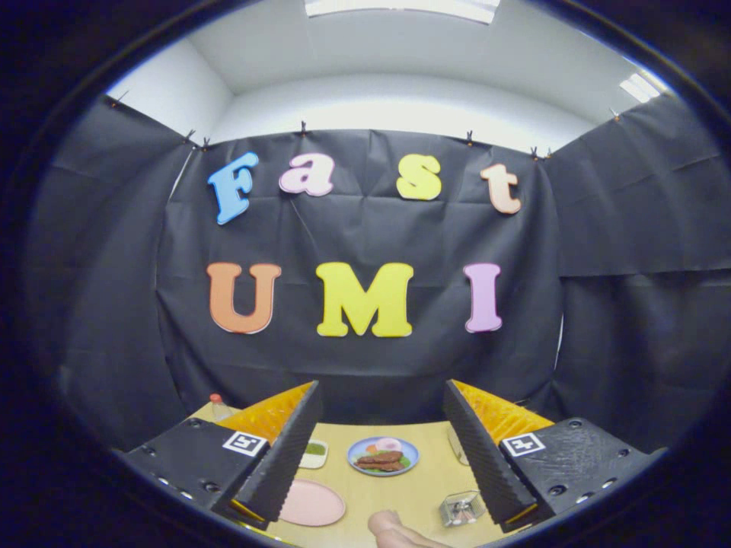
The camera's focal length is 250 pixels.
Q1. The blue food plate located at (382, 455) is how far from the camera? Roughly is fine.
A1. 51cm.

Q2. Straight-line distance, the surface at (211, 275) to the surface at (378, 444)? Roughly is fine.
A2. 96cm.

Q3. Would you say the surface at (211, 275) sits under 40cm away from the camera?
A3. No.

